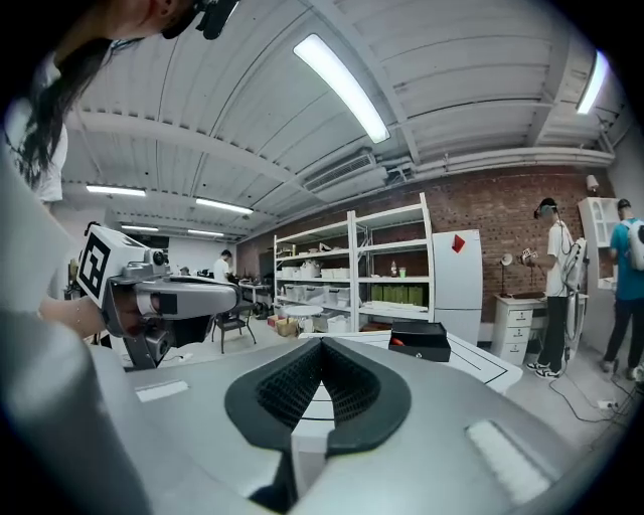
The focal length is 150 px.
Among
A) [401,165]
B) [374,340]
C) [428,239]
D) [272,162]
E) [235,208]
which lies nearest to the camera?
[374,340]

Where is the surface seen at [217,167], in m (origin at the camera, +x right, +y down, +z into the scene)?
(-1.820, -1.665, 2.152)

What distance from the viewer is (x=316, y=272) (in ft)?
9.387

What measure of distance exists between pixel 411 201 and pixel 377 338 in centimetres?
239.1

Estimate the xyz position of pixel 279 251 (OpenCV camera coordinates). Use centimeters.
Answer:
(-99.6, -22.1, 360.0)

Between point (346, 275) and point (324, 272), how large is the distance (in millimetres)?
435

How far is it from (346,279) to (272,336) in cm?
174.8

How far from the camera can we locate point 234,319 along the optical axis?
7.682 ft

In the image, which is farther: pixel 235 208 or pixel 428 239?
pixel 235 208

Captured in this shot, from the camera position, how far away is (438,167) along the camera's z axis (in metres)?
1.687

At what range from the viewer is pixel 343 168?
2.166m

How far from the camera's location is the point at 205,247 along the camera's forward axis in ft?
17.470

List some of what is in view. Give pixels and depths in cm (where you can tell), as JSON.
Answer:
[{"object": "box", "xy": [420, 340], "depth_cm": 57.6}, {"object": "red handle", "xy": [397, 342]}]

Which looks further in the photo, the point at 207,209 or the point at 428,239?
the point at 207,209

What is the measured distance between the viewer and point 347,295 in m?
2.211

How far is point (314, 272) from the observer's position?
2.836 meters

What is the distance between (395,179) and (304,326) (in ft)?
9.667

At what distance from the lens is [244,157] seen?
6.207 ft
